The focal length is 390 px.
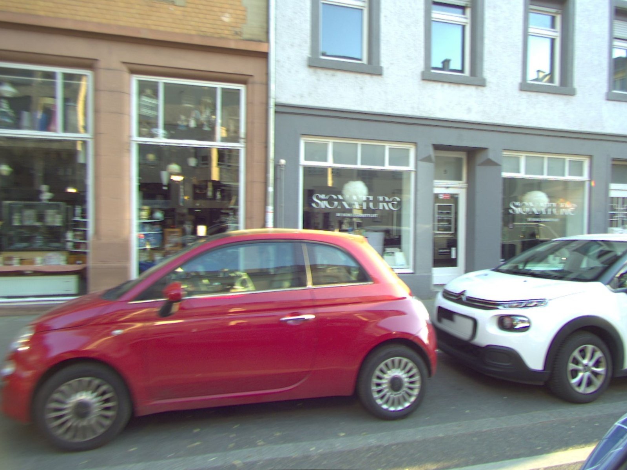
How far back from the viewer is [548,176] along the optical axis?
8.63 metres

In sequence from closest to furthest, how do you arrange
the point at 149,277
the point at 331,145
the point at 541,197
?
1. the point at 149,277
2. the point at 331,145
3. the point at 541,197

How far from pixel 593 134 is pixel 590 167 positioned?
69cm

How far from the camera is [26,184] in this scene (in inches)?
545

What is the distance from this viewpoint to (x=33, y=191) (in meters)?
14.3

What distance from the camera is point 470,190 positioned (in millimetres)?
8476

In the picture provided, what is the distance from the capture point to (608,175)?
348 inches

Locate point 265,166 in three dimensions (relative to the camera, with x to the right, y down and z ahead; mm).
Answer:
(-876, -1193, 7036)

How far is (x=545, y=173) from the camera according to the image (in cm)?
854

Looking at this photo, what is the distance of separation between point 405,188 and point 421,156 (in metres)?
0.82

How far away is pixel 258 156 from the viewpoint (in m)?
6.97

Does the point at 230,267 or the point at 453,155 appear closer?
the point at 230,267

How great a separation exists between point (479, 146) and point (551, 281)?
17.1 feet

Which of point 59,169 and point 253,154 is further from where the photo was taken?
point 59,169

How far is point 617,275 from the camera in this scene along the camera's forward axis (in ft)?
11.9

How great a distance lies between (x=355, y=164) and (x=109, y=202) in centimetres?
439

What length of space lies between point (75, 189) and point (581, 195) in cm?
1073

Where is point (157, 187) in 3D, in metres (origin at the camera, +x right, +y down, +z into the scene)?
(-6.91, -2.03, 17.20)

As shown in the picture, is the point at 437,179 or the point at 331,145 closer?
the point at 331,145

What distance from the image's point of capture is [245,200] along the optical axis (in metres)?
7.08

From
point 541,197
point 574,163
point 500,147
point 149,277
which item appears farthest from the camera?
point 574,163

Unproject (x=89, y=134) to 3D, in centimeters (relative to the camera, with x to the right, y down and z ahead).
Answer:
(-371, -161, 645)

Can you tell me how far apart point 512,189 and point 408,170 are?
17.5 feet
